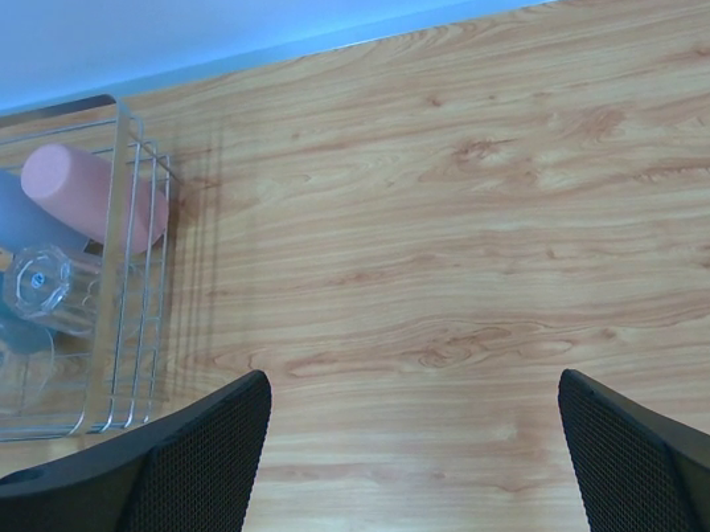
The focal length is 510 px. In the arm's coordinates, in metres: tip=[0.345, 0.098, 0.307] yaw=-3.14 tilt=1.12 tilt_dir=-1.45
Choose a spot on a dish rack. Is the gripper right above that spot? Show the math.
Dish rack: at (98, 389)
Where the gripper would land: (501, 421)
Gap right in the picture ≈ -0.306 m
Gap up in the picture ≈ 0.021 m
Picture right, in the arm's axes = (cos(yaw), sin(yaw)) = (cos(-3.14), sin(-3.14)) = (-1.000, -0.002)
Picture up, in the arm's axes = (-sin(yaw), cos(yaw)) = (0.002, -1.000)
Move = gap right × picture right + gap up × picture up = -0.306 × (-1.000, -0.002) + 0.021 × (0.002, -1.000) = (0.306, -0.020) m
New position = tip + move = (0.345, 0.098) + (0.306, -0.020) = (0.651, 0.078) m
Length of the move = √(0.306² + (-0.020)²) = 0.307 m
Lined up (within 0.02 m)? 0.307 ≥ 0.02, so no
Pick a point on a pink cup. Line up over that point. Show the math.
Pink cup: at (66, 180)
Where the gripper would land: (501, 421)
Gap right in the picture ≈ -0.338 m
Gap up in the picture ≈ 0.192 m
Picture right, in the arm's axes = (cos(yaw), sin(yaw)) = (cos(-3.14), sin(-3.14)) = (-1.000, -0.002)
Picture up, in the arm's axes = (-sin(yaw), cos(yaw)) = (0.002, -1.000)
Move = gap right × picture right + gap up × picture up = -0.338 × (-1.000, -0.002) + 0.192 × (0.002, -1.000) = (0.338, -0.191) m
New position = tip + move = (0.345, 0.098) + (0.338, -0.191) = (0.683, -0.093) m
Length of the move = √(0.338² + (-0.191)²) = 0.388 m
Lined up to begin with (within 0.02 m)? 0.388 ≥ 0.02, so no
